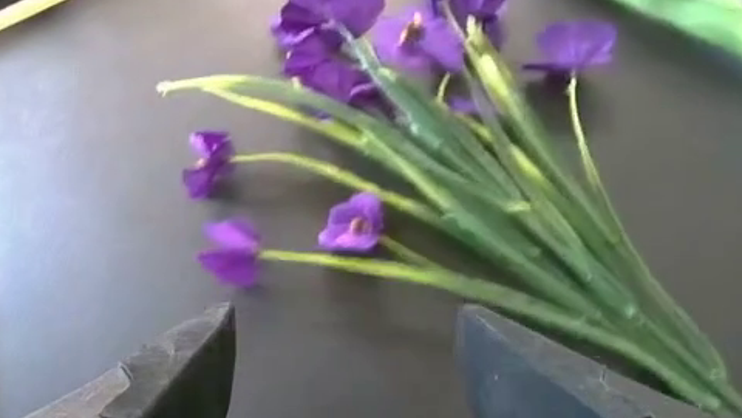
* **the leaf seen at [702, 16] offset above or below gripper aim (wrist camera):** 7.3 cm up
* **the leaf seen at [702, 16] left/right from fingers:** 15.3 cm to the right
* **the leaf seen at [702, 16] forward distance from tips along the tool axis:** 12.8 cm
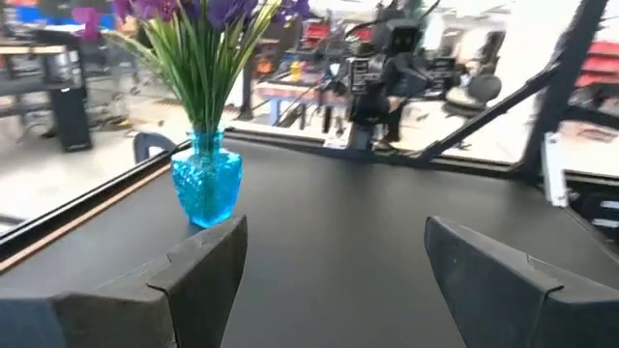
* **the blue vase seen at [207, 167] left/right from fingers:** 13.9 cm to the left
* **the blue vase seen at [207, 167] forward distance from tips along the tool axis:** 26.7 cm
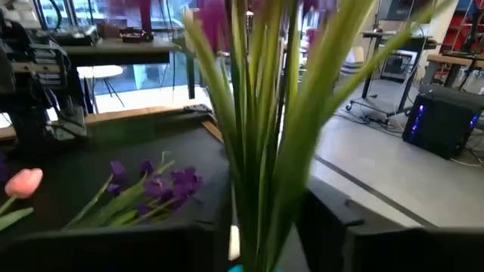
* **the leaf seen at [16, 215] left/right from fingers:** 31.8 cm to the left
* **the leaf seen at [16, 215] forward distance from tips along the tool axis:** 17.0 cm
